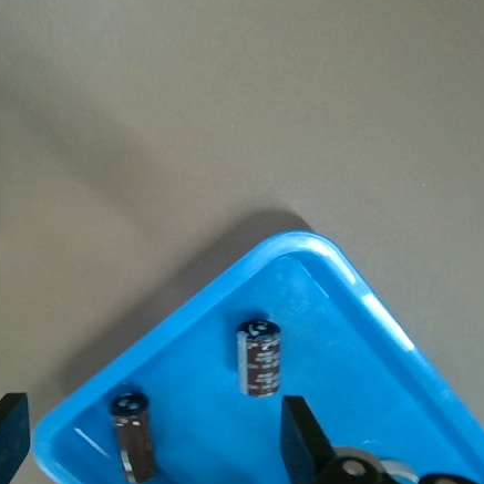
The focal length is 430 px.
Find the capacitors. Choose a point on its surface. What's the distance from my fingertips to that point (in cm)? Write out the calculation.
Where the fingertips would meet: pixel (154, 418), depth ~ 16.4 cm
Capacitors: pixel (261, 357), depth ~ 28.7 cm
Ahead = object depth - fingertip depth = 28.7 - 16.4 = 12.3 cm
Right of the fingertips ~ 6.4 cm
Down from the fingertips ~ 0.5 cm
Straight-line distance = sqrt(ahead**2 + right**2 + down**2) = sqrt(12.3**2 + 6.4**2 + 0.5**2) = 13.9 cm
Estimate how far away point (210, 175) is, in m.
0.284
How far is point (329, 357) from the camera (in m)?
0.321
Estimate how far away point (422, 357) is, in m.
0.285
